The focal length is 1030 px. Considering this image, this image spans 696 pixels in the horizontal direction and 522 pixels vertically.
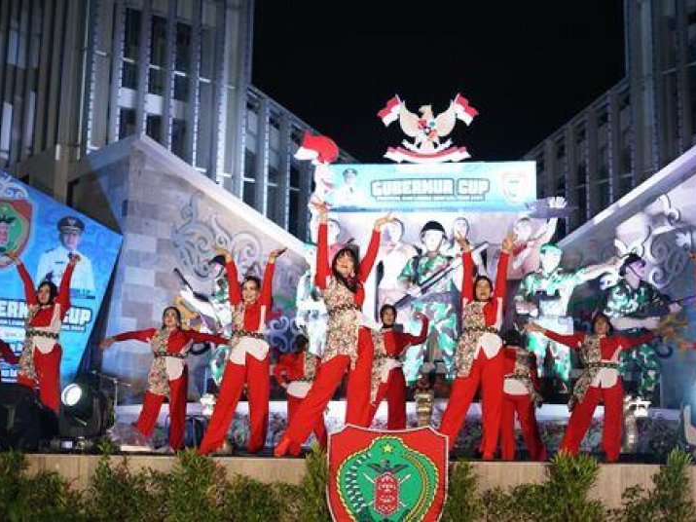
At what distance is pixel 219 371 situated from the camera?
35.9ft

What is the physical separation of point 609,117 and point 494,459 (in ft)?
45.8

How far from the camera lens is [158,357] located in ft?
24.5

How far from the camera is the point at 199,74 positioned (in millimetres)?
18842

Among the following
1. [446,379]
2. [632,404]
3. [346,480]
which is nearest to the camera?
[346,480]

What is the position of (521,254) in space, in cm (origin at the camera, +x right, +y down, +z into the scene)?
(205, -7, 1226)

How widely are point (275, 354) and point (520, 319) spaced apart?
293cm

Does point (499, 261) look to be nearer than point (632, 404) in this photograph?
Yes

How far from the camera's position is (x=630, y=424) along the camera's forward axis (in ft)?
27.8

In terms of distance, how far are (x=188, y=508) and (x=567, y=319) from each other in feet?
22.6

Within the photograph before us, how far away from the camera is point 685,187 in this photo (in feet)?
37.8

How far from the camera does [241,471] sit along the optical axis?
548 cm

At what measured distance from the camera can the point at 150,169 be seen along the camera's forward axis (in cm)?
1245

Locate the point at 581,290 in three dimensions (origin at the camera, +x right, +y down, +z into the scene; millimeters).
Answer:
(2817, 358, 12478)

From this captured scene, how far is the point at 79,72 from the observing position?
16.1 m

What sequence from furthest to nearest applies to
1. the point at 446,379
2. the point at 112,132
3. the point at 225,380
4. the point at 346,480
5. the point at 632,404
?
1. the point at 112,132
2. the point at 446,379
3. the point at 632,404
4. the point at 225,380
5. the point at 346,480

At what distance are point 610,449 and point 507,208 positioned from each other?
6.25 metres

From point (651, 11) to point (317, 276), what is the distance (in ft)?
46.4

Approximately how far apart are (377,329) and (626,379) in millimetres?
5247

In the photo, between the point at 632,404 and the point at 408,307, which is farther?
the point at 408,307

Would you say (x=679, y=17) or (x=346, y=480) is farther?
(x=679, y=17)

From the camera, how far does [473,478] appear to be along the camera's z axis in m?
5.24

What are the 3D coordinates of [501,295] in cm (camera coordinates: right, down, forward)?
(95, 21, 642)
